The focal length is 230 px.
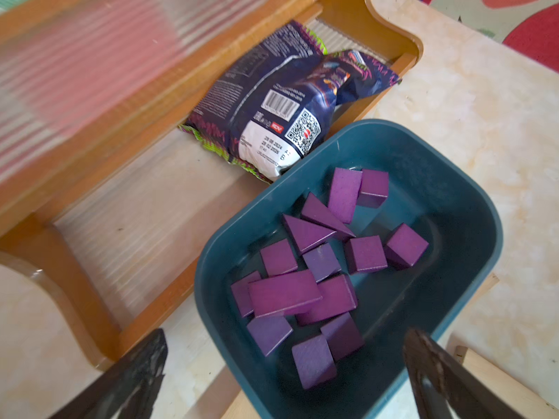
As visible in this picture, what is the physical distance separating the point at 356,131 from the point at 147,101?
0.598 feet

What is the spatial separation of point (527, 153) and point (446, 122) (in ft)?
0.323

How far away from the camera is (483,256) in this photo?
0.187 meters

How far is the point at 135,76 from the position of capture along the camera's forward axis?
13.6 cm

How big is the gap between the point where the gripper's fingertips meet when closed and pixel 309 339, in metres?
0.125

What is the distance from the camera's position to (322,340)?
0.203 meters

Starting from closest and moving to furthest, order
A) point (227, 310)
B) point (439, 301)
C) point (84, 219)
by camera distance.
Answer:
1. point (439, 301)
2. point (227, 310)
3. point (84, 219)

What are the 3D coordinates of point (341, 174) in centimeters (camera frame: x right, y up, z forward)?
(6.4, 3.5, 24.3)

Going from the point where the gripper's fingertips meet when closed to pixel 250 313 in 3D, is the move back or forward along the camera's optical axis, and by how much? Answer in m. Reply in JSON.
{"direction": "forward", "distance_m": 0.116}

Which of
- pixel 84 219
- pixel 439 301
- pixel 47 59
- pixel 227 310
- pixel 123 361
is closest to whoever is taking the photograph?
pixel 123 361

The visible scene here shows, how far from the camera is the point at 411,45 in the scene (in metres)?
0.311

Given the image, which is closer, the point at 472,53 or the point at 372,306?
the point at 372,306

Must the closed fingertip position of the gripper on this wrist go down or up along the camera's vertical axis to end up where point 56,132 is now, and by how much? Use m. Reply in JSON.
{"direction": "up", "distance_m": 0.086}

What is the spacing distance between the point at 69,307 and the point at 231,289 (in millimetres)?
139

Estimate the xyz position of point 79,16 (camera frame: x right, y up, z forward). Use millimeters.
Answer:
(-139, 126, 163)

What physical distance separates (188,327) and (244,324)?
6.0cm

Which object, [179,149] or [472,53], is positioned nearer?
[179,149]

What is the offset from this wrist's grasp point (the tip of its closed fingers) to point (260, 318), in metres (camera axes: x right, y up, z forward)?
(-0.017, -0.040, 0.110)

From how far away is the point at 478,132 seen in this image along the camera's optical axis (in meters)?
0.300

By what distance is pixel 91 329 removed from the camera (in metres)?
0.205

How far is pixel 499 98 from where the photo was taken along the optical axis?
1.039ft

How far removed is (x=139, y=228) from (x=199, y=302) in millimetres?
142

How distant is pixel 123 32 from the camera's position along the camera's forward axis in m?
0.153

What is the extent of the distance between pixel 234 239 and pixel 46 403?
0.722 feet

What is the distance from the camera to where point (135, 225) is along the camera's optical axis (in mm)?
274

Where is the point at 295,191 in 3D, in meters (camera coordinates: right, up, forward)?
(0.016, 0.017, 0.239)
